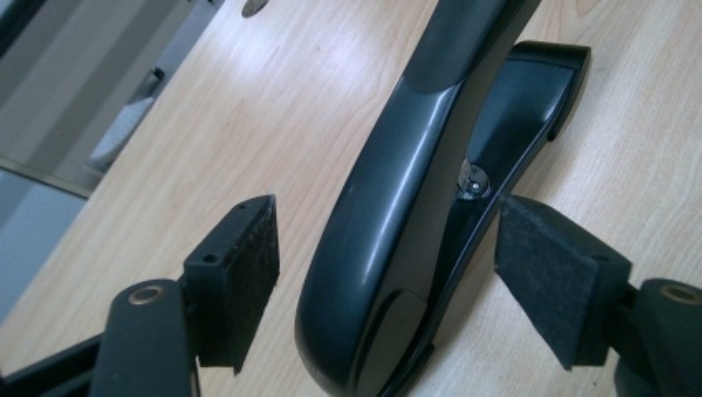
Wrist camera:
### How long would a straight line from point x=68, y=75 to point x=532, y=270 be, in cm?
147.2 cm

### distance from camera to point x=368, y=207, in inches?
5.6 in

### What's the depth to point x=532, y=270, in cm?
8.4 cm

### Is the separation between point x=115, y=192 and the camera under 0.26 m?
no

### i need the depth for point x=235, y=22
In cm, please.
46.1 cm

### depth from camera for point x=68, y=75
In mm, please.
1137 mm

